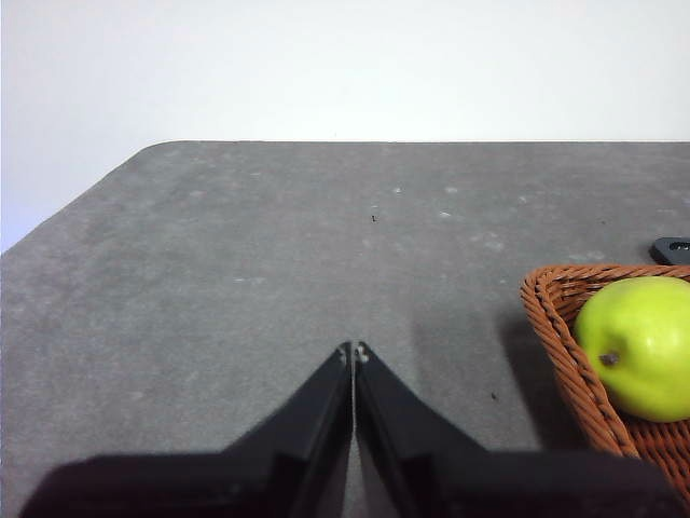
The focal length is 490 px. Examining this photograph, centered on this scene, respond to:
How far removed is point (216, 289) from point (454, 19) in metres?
0.510

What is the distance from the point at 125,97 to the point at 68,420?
58.3 cm

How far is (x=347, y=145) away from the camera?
74.8cm

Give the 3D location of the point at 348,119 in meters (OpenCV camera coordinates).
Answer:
(-0.007, -0.213, 0.742)

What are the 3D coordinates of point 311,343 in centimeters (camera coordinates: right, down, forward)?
(-2.9, 5.8, 34.0)

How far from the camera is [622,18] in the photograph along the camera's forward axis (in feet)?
2.194

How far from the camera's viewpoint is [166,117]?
742 millimetres

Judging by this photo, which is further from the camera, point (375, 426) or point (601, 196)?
point (601, 196)

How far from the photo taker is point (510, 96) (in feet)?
2.374

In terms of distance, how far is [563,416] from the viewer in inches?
11.19

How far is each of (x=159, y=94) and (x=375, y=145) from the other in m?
0.329

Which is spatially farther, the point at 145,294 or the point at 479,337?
the point at 145,294

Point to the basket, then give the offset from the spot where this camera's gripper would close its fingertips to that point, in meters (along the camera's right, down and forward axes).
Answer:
(566, 356), offset (0.100, 0.018, 0.097)

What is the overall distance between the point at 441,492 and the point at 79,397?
1.010 ft

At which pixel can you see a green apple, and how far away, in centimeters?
[642, 345], 22.9 centimeters

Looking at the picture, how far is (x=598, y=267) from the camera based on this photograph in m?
0.304

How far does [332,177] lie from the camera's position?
626 mm

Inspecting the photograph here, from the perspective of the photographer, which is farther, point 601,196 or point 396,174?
point 396,174

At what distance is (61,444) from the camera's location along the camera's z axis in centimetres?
26.9
